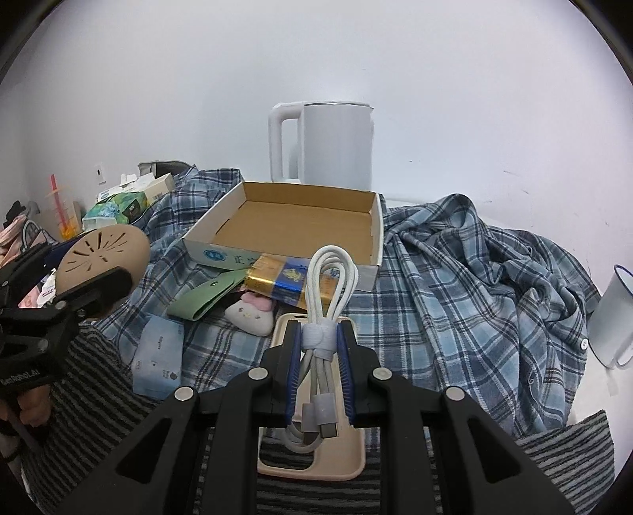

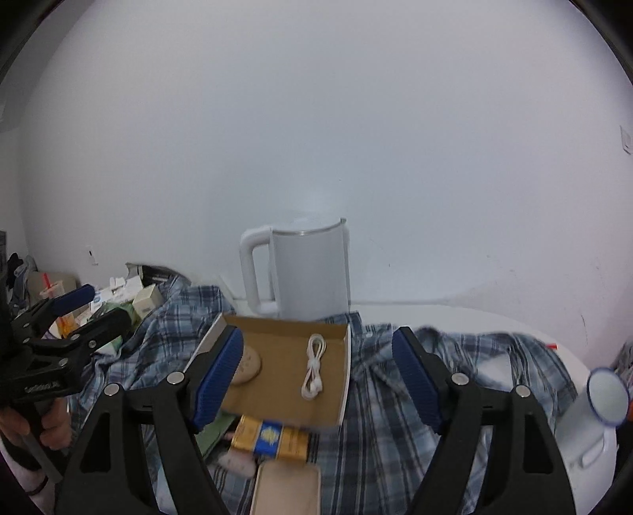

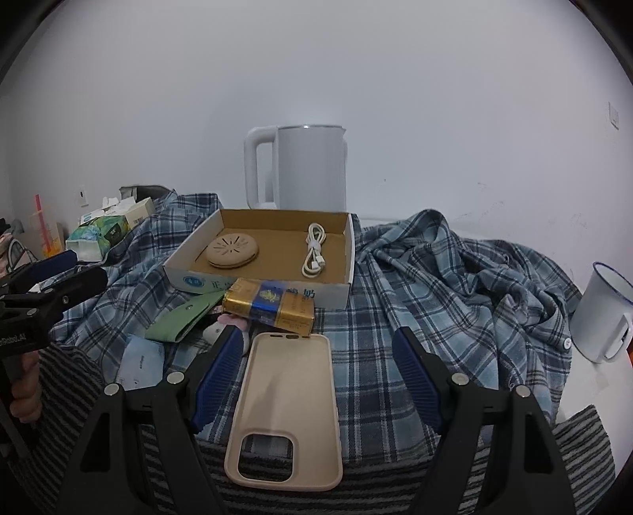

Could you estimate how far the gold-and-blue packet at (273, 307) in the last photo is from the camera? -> 8.5 inches
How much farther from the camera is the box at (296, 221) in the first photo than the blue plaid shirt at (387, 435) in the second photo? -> 5.6 inches
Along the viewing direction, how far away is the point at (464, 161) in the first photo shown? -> 17.0 inches
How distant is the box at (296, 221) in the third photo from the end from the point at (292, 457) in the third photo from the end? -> 12.5 inches
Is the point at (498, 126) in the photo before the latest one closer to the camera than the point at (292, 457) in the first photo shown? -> No
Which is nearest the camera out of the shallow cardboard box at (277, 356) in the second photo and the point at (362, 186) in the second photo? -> The shallow cardboard box at (277, 356) in the second photo
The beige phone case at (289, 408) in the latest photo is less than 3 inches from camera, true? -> No
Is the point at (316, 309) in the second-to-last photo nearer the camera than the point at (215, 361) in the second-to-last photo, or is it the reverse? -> The point at (215, 361) in the second-to-last photo
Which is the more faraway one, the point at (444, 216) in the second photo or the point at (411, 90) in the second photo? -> The point at (444, 216) in the second photo
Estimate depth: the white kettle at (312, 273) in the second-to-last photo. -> 16.2 inches
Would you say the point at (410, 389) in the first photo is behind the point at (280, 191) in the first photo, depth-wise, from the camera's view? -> No
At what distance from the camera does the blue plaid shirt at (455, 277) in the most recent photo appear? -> 11.4 inches
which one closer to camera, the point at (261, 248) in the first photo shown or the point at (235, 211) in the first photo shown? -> The point at (261, 248) in the first photo shown
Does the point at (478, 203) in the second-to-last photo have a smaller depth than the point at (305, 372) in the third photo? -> No
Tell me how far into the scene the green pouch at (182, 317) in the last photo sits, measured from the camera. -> 8.9 inches
